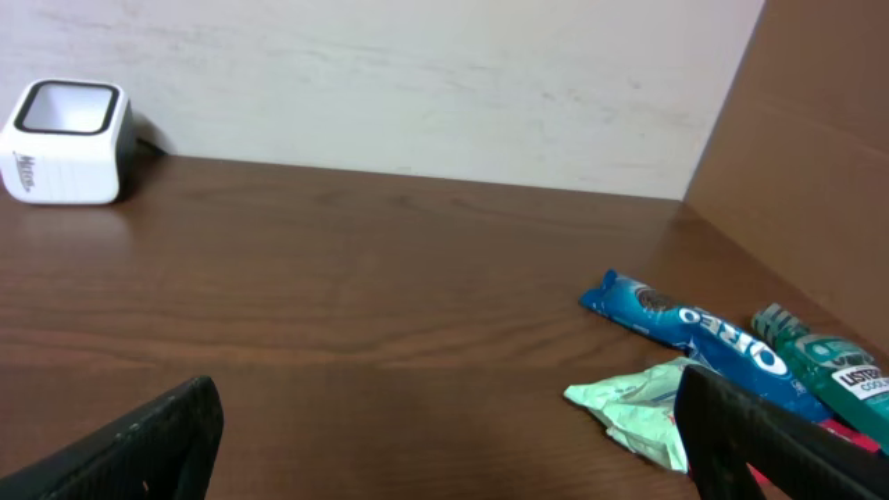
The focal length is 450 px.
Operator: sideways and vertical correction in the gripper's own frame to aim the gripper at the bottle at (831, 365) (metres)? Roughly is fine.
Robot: 0.31 metres right, 0.16 metres down
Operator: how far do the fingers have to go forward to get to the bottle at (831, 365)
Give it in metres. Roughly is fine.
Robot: 0.22 metres
